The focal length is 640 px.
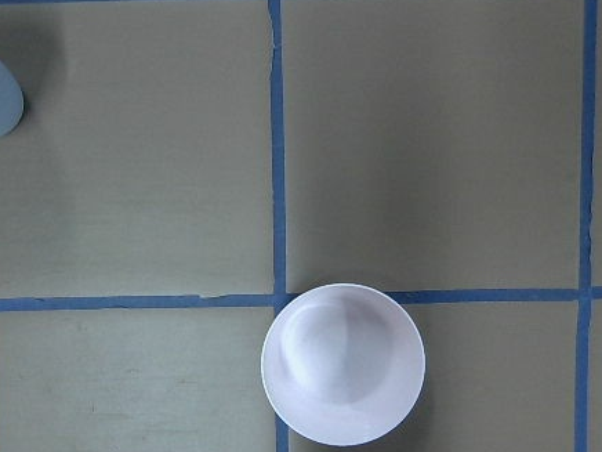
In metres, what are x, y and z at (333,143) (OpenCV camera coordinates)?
(0.025, -0.065, 0.504)

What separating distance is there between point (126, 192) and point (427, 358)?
0.893 feet

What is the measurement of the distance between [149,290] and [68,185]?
10.4cm

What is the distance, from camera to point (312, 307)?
49.9 centimetres

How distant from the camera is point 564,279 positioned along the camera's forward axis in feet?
1.678

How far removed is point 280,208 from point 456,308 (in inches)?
6.30

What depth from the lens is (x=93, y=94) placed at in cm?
49.9

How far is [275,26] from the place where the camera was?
0.500 metres

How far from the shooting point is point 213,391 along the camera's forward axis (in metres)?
0.507

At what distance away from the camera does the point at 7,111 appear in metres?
0.460

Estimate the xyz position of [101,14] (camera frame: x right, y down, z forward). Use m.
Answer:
(-0.155, -0.164, 0.497)

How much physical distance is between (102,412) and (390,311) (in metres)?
0.243

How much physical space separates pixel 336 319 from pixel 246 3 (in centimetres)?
25.5

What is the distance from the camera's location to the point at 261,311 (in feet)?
1.660

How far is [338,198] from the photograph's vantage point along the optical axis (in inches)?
19.89

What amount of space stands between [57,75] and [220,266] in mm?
195

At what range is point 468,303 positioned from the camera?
1.673 feet

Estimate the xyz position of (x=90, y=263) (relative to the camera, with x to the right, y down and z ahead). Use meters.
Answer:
(-0.167, 0.030, 0.502)
